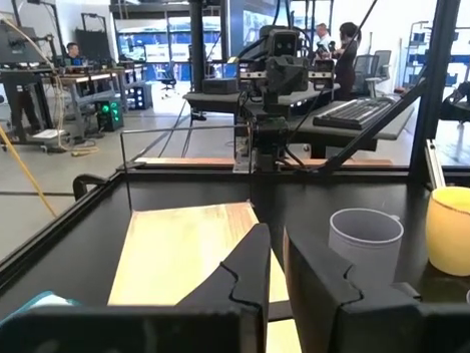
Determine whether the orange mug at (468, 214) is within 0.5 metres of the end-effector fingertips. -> Yes
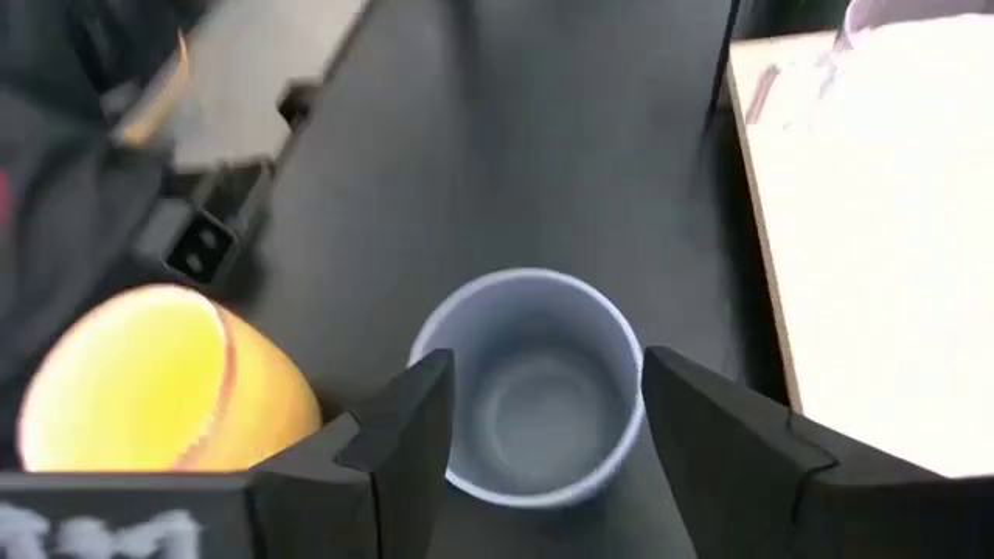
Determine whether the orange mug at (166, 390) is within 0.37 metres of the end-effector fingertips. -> Yes
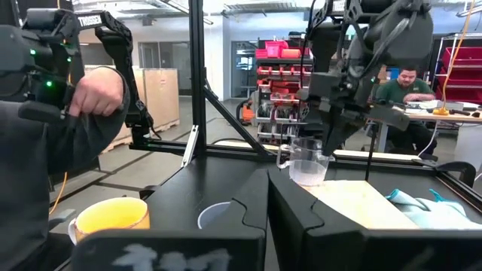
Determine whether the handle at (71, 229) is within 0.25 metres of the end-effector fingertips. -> No
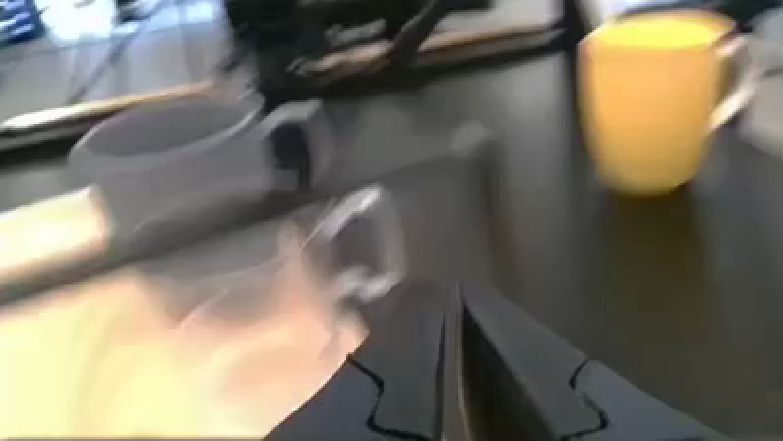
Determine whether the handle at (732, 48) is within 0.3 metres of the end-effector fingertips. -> No
